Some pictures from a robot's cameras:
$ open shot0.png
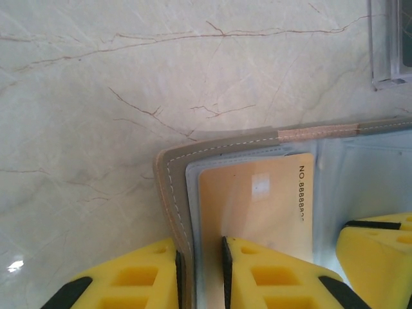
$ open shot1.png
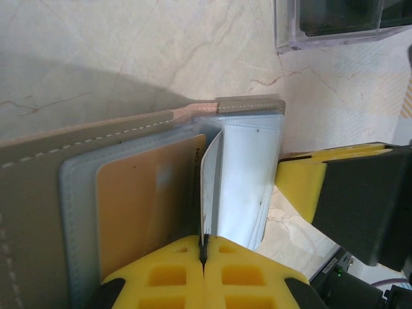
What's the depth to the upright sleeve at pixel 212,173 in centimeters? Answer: Around 12.4 cm
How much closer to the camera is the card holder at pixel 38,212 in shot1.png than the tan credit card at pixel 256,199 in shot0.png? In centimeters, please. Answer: 3.2 cm
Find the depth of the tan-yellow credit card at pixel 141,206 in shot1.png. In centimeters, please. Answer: Around 9.3 cm
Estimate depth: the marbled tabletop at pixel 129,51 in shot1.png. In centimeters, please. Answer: Around 8.7 cm
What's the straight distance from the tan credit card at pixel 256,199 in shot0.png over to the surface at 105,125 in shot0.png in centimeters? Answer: Around 6.3 cm
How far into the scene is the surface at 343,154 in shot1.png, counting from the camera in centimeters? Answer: Around 14.5 cm
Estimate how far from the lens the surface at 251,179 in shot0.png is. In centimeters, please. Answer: Around 9.9 cm
